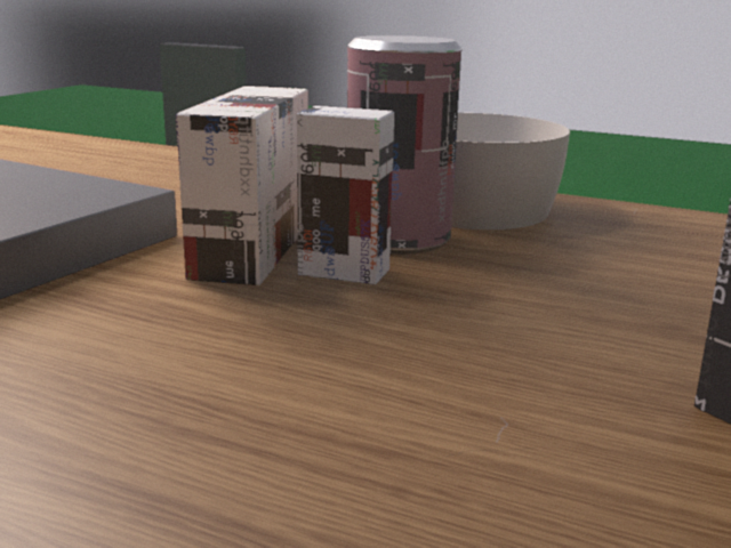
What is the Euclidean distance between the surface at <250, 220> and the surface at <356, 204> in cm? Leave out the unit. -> 5.6
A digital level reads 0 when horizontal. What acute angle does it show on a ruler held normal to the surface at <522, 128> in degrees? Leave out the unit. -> 2
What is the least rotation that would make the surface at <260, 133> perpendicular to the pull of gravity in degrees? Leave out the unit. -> 90
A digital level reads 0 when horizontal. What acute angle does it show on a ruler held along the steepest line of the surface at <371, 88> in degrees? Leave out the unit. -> 90
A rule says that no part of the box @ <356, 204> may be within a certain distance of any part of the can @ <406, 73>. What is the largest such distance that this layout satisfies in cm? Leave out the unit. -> 2.5
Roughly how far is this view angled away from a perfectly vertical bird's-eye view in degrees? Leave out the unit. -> 70
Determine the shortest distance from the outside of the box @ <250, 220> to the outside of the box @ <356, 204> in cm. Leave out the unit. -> 1.6
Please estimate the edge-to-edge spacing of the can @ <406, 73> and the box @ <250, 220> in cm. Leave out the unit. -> 2.9
